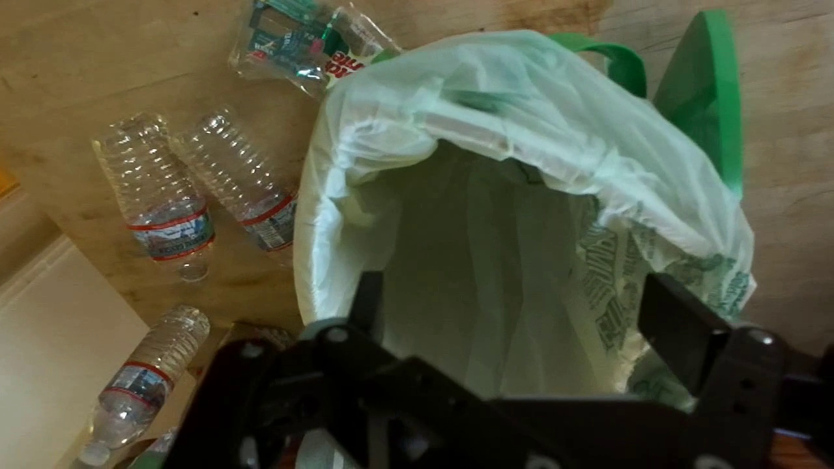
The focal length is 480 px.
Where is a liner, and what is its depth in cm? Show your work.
Position in the image: (560, 134)
Edges: (312, 135), (743, 308)
Size in pixels = √((743 - 312)² + (308 - 135)²) = 464 px
Actual size ≈ 19.1 cm
Distance from the camera = focal length × actual size / size in pixels = 480 × 19.1 / 464 = 19.8 cm
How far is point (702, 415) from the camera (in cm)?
8.1
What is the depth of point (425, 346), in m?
0.388
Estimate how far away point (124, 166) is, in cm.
44.1
